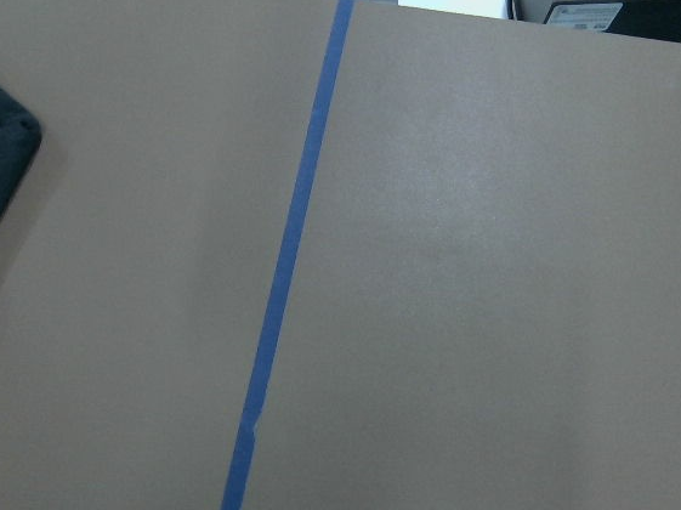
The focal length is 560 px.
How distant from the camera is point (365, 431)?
28.8 centimetres

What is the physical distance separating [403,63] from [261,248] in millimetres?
147

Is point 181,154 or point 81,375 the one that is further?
point 181,154

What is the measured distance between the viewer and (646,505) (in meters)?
0.276

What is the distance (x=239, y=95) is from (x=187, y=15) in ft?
0.229

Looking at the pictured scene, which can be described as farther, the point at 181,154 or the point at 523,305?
the point at 181,154

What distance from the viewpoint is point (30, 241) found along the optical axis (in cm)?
32.2

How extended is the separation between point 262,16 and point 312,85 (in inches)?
2.39

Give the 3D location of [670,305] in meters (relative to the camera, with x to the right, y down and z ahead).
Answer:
(0.180, 0.028, 0.305)

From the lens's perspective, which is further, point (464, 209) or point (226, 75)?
point (226, 75)

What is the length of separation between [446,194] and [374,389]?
0.118 m

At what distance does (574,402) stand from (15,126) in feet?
1.146

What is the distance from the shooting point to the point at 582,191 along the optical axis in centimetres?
32.5

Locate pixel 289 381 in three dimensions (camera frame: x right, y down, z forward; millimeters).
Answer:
(-27, 67, 296)

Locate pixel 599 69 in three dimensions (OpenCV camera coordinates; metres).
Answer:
(0.160, -0.114, 0.348)

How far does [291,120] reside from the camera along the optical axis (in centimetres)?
34.1

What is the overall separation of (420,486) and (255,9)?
0.303m

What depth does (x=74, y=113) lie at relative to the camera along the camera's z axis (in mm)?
346

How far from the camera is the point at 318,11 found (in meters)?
0.364

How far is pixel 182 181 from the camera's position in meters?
0.331

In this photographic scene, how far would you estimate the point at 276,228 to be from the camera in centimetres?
32.1
